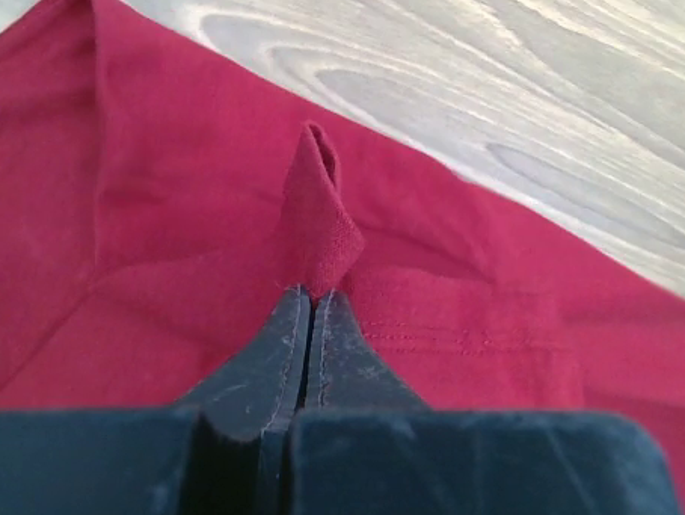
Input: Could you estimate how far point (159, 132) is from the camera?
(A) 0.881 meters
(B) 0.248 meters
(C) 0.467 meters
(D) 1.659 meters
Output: B
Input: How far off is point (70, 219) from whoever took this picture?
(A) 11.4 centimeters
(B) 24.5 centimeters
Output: B
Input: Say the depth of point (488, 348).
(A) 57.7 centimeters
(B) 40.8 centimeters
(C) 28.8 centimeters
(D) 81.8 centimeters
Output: C
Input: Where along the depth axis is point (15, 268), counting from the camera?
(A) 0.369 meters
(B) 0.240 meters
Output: B
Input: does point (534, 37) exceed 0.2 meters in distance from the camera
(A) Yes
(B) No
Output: A
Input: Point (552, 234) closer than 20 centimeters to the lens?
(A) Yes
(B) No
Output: B
